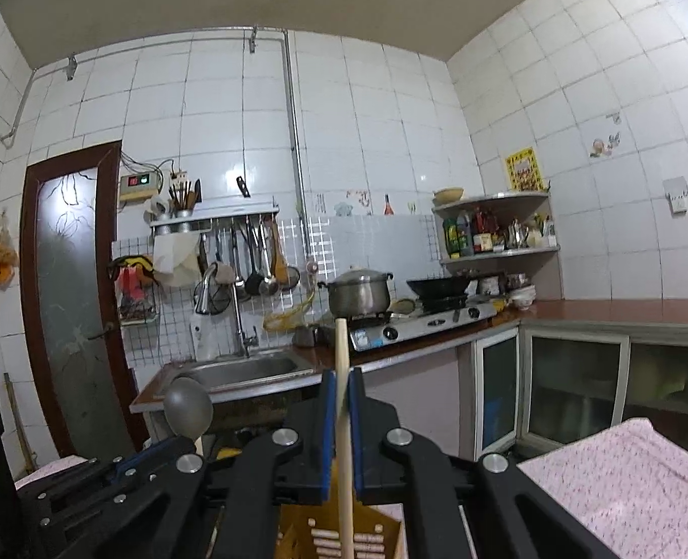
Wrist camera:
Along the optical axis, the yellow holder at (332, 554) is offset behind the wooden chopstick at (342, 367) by 0.1 ft.
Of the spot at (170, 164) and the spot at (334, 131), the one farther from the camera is the spot at (334, 131).
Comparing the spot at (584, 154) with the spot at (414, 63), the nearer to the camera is the spot at (584, 154).
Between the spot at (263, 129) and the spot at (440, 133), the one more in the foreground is the spot at (263, 129).
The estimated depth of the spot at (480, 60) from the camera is 5.6 ft.
